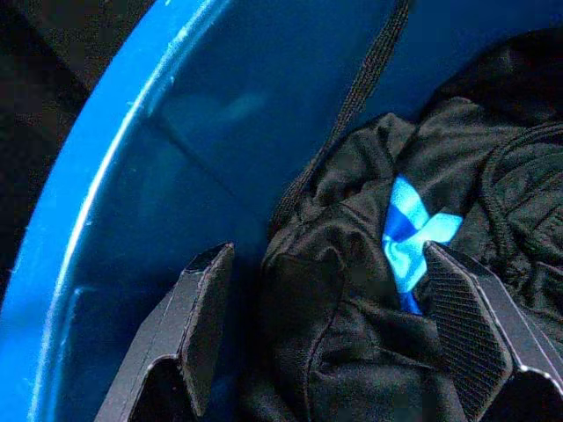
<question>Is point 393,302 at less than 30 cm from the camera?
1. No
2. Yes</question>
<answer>2</answer>
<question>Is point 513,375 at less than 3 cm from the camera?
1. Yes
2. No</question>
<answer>2</answer>
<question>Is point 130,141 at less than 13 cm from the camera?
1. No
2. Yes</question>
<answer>2</answer>
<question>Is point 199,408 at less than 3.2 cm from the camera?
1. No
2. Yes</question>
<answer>1</answer>
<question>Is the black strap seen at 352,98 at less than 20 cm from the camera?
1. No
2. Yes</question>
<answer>2</answer>
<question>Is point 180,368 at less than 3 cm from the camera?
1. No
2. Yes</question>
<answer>1</answer>
